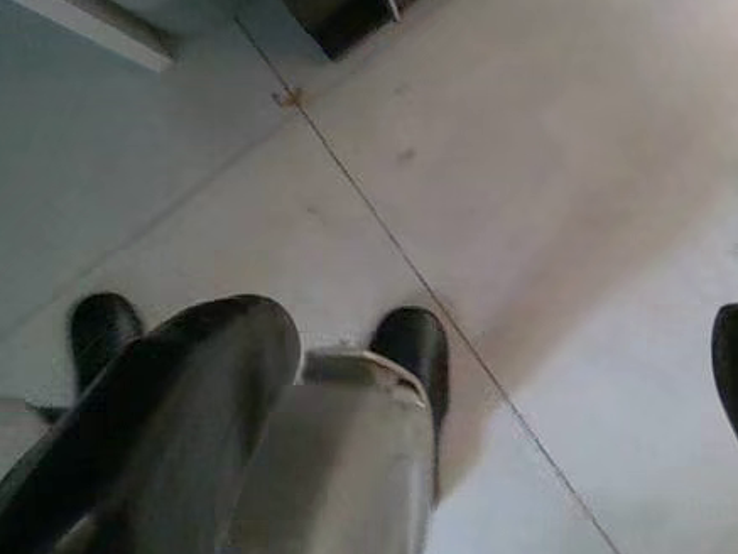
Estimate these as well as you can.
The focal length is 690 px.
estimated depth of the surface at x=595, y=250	586 mm
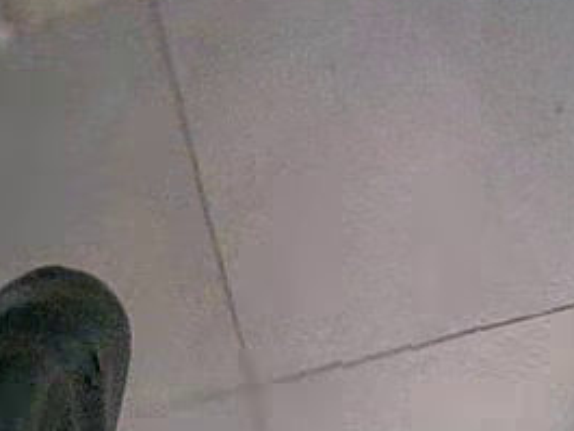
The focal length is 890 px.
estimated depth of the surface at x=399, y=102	678 mm
